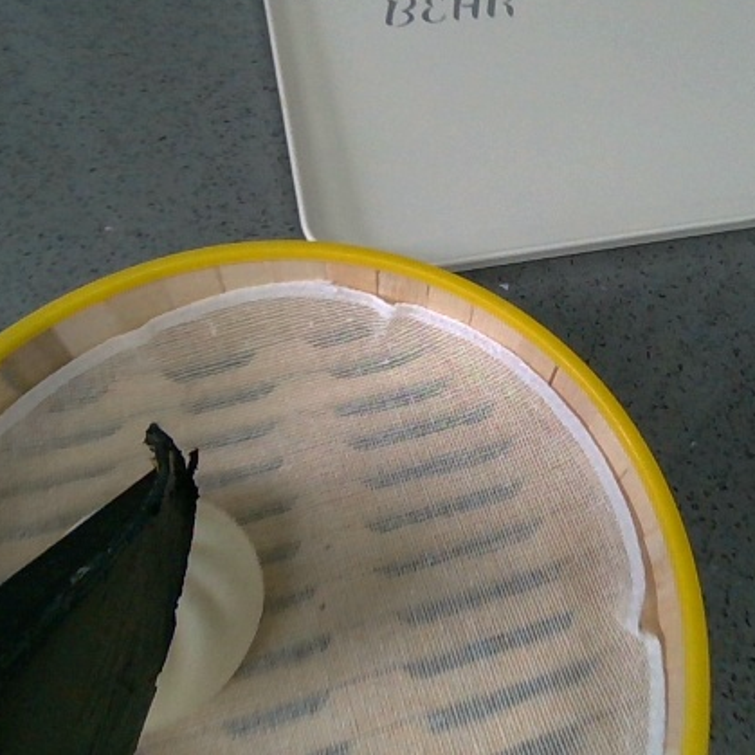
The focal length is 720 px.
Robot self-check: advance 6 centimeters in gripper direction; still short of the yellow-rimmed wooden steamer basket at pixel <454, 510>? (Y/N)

Y.

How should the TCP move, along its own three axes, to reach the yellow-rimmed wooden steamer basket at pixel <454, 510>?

Right 0.002 meters, down 0.088 meters, forward 0.087 meters.

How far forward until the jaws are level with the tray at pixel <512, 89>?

Approx. 0.322 meters.

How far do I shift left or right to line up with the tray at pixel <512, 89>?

Right 0.041 meters.

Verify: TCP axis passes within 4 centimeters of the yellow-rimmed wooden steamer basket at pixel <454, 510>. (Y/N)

N.

